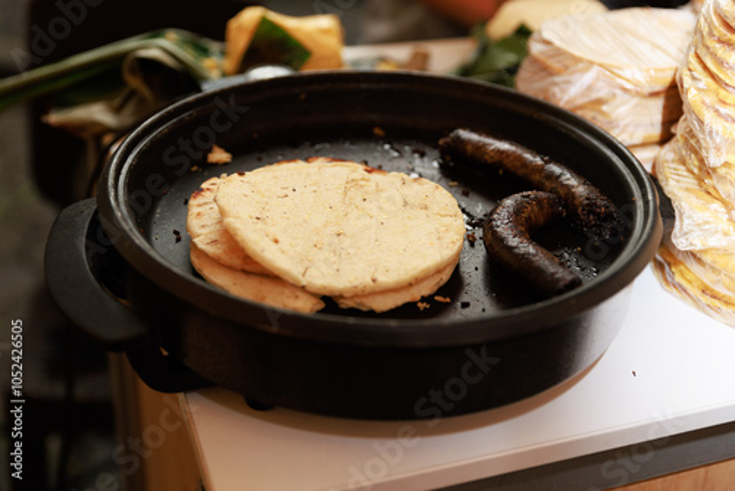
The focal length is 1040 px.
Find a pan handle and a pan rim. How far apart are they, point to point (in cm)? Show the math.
Pan handle: at (99, 300), depth ≈ 65.7 cm
Pan rim: at (379, 327), depth ≈ 61.0 cm
Gap in the image plane ≈ 17.7 cm
Depth gap = 65.7 - 61.0 = 4.7 cm
Distance = √(gap in the image plane² + depth gap²) = √(17.7² + 4.7²) = 18.3 cm
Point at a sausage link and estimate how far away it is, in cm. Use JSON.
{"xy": [540, 178], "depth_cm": 81.8}
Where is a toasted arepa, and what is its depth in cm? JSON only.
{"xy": [341, 224], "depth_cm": 74.8}
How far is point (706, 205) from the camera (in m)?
0.79
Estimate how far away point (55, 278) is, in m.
0.67
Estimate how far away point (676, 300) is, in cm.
81.0
